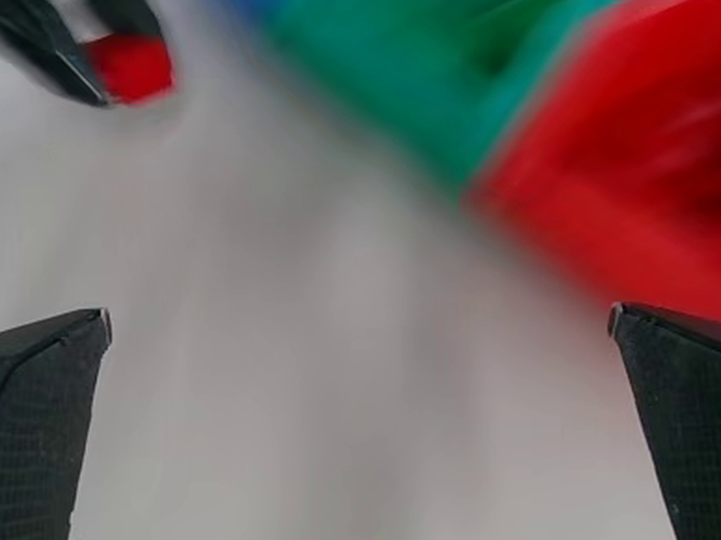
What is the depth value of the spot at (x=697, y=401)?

The camera is 3.2 in from the spot at (x=697, y=401).

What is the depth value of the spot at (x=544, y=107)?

The camera is 8.8 in from the spot at (x=544, y=107).

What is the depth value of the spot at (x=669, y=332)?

The camera is 3.5 in from the spot at (x=669, y=332).

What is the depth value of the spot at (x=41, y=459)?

The camera is 3.0 in from the spot at (x=41, y=459).

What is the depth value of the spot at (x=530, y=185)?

The camera is 9.0 in from the spot at (x=530, y=185).

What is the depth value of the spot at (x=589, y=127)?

The camera is 9.3 in from the spot at (x=589, y=127).

